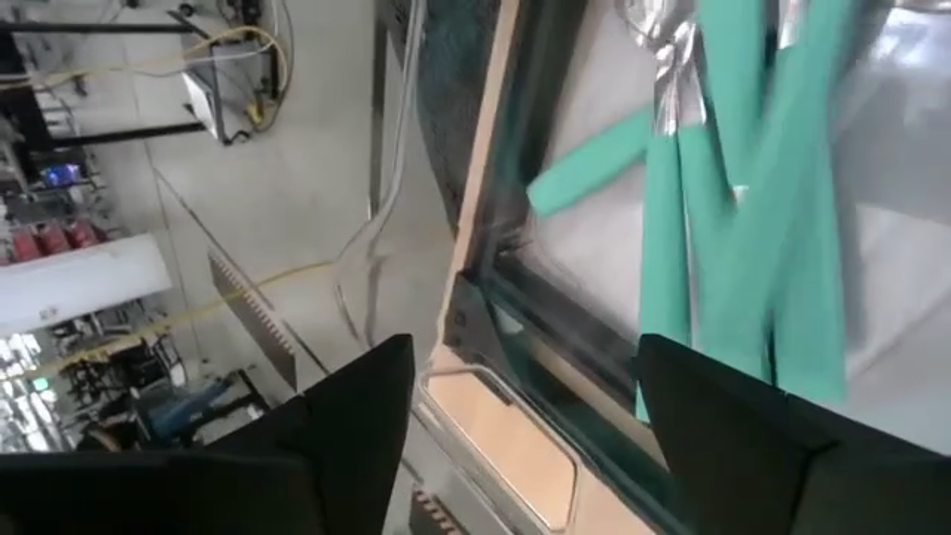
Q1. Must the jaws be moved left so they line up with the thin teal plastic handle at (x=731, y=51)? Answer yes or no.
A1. no

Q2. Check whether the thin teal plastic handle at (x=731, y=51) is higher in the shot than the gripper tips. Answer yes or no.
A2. Yes.

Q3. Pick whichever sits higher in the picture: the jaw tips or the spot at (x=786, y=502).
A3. In the picture, the jaw tips appear higher than the spot at (x=786, y=502).

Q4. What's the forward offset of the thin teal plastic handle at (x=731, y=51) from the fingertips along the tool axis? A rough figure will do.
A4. 68 millimeters.

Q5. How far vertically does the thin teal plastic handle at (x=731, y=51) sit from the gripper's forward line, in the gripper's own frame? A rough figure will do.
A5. Roughly 69 millimeters up.

